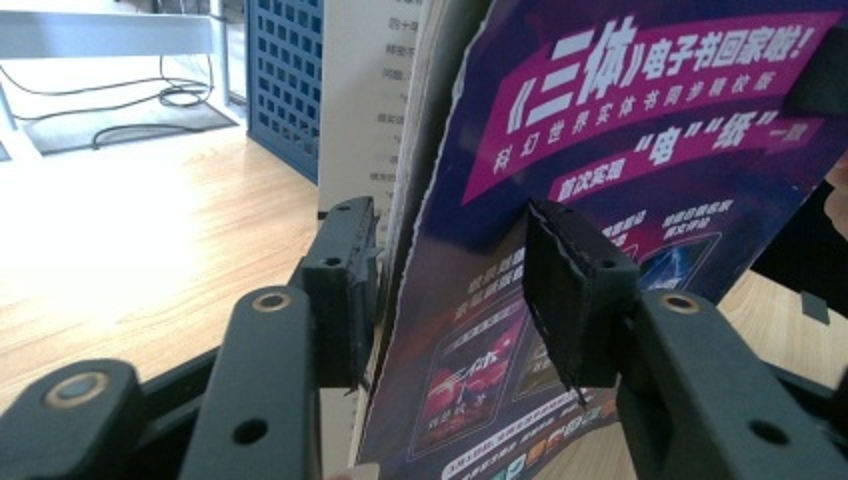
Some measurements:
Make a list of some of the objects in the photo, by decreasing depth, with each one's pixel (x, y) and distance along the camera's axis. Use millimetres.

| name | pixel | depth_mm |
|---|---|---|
| black cable | [201, 91] | 1900 |
| blue perforated plastic basket | [283, 37] | 366 |

